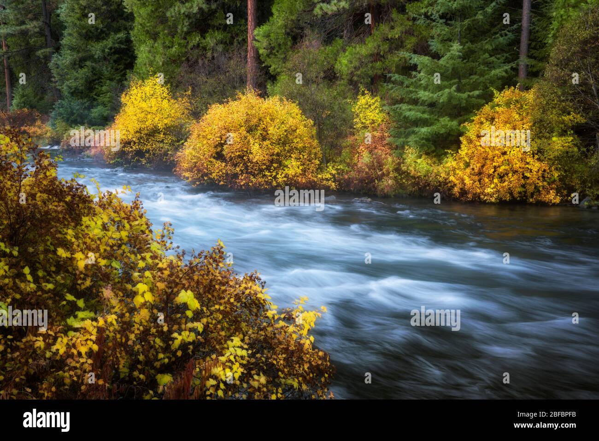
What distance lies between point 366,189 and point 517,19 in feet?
38.5

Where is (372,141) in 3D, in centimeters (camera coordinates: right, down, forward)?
(303, -330, 2122)

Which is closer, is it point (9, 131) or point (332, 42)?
point (9, 131)

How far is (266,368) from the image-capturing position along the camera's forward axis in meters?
4.90

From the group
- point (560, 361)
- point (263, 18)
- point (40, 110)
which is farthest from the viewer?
point (40, 110)

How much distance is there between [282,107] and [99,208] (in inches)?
623

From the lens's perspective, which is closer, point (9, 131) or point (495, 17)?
point (9, 131)

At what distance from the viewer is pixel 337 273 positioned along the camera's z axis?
10.7m

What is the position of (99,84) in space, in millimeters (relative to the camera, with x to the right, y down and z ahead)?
(-15996, -10860, 40656)

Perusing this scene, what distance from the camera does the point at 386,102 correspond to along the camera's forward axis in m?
22.4

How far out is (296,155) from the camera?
19812 mm

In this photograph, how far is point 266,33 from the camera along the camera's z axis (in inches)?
1067

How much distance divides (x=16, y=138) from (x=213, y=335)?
253cm

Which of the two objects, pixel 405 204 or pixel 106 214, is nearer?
pixel 106 214

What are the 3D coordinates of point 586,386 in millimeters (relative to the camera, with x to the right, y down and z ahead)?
(3434, 1988, 6082)

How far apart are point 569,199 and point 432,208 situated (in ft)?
15.4

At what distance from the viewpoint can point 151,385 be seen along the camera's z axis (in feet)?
14.6

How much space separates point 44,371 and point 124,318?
0.74m

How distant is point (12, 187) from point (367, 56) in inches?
852

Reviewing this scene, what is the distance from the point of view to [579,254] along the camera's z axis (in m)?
12.2

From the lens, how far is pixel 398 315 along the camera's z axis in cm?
842

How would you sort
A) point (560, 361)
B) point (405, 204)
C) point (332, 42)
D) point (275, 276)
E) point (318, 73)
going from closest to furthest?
point (560, 361), point (275, 276), point (405, 204), point (318, 73), point (332, 42)

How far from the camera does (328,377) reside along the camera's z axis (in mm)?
5582
